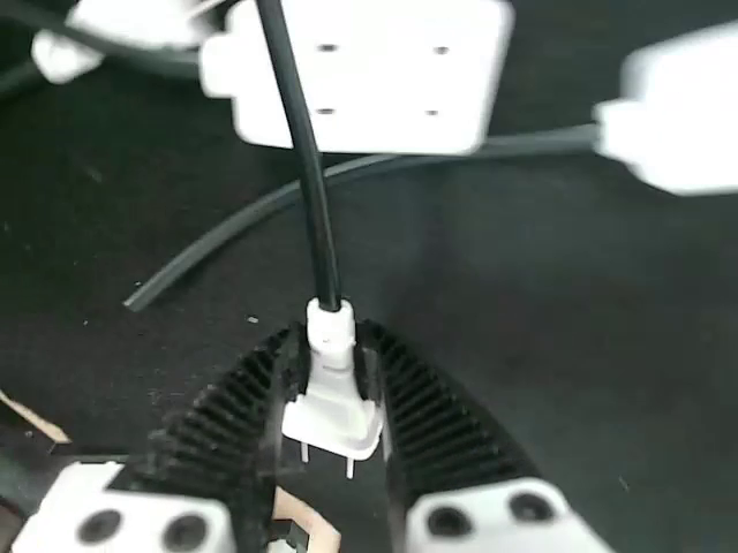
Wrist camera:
**Tell me the distance from the camera to the plug at (334, 419). Give it in metres.**
0.123

**distance the surface at (371, 236) and the outlet block at (369, 68)
Give it in metres.**
0.049

**Depth to the outlet block at (369, 68), please. Give it in metres.**
0.104

